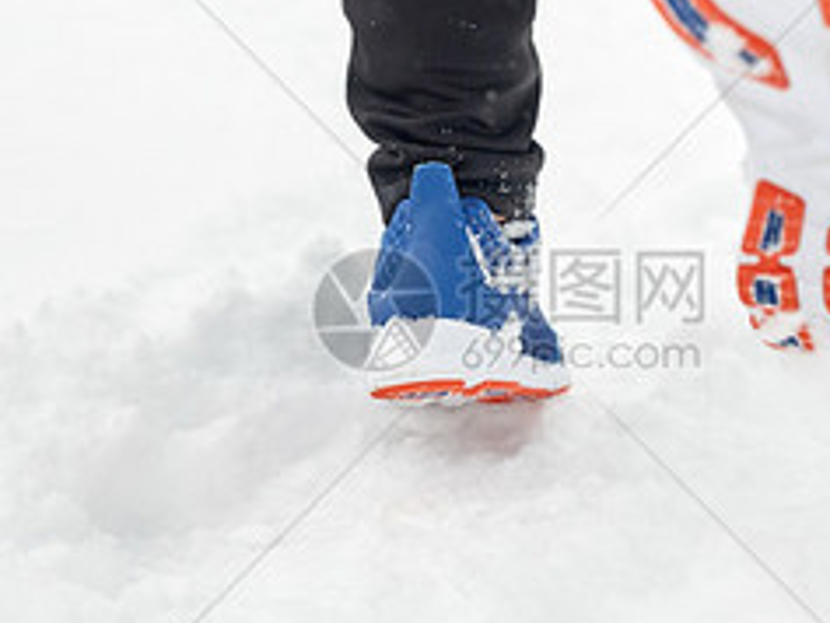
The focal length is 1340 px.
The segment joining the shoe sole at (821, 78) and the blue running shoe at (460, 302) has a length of 213 mm.
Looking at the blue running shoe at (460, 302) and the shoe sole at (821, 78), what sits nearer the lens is the shoe sole.
